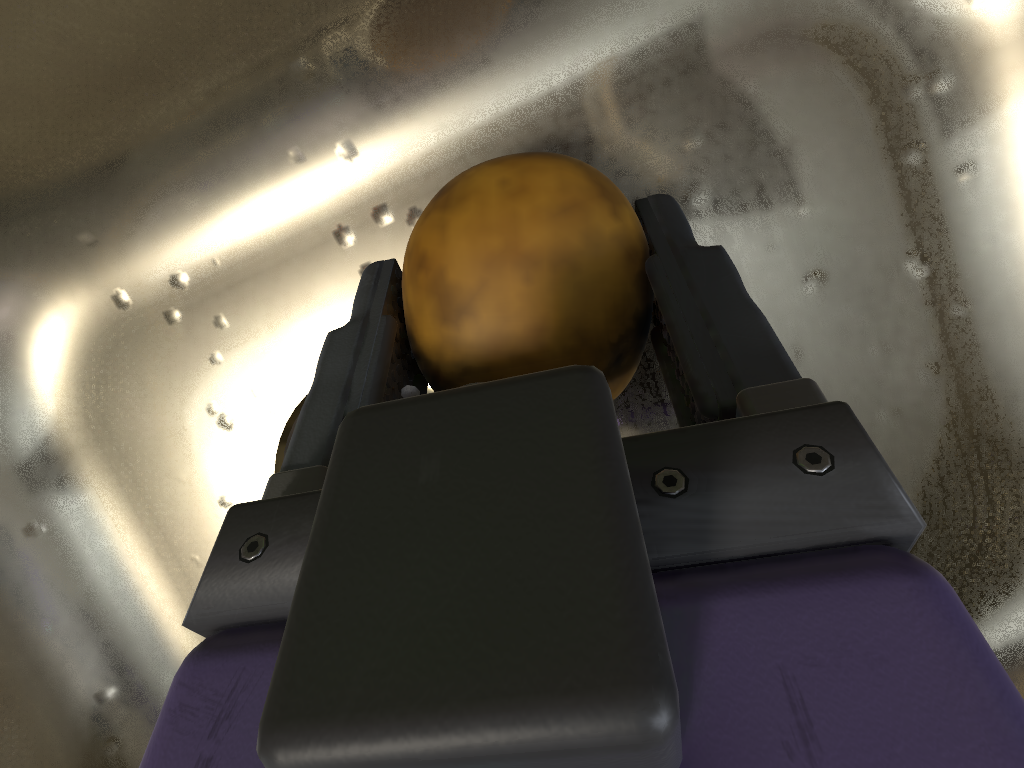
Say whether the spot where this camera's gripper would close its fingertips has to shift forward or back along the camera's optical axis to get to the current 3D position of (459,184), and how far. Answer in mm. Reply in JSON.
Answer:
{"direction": "back", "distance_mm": 31}

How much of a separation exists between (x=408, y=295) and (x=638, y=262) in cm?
5.6

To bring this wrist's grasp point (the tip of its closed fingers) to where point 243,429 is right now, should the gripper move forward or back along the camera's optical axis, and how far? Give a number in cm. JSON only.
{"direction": "forward", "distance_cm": 4.1}

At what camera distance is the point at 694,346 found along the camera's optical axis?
9.8 centimetres

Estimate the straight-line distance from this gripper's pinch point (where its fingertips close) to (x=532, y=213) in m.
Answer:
0.040

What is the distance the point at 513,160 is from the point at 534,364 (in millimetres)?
48

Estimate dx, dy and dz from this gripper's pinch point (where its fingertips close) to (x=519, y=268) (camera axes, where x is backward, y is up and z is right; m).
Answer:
(0.040, -0.008, -0.001)

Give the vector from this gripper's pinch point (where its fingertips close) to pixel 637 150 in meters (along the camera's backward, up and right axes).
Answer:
(-0.005, 0.038, 0.036)

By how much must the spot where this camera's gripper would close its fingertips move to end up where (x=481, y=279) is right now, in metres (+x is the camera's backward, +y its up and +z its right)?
(0.039, -0.011, -0.010)

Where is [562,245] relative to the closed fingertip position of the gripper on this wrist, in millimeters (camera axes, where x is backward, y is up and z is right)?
(40, -3, 8)

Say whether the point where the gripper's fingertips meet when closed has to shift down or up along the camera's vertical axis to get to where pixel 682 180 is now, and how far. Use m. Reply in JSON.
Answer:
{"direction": "up", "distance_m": 0.029}

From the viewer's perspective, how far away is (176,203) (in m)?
0.170

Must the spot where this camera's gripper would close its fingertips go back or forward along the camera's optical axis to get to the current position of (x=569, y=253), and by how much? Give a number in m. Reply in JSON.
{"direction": "back", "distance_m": 0.040}

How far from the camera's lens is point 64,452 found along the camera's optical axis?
0.200m

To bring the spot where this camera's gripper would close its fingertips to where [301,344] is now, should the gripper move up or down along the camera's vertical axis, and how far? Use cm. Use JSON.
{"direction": "down", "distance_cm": 2.0}

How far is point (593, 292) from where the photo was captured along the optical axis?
0.117 metres

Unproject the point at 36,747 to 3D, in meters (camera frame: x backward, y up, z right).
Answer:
(-0.182, -0.127, -0.167)

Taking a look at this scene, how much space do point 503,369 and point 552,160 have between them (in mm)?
50

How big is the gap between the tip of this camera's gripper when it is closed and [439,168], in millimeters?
45

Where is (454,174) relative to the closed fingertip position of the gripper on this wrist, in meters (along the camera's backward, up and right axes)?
(-0.011, 0.033, -0.021)
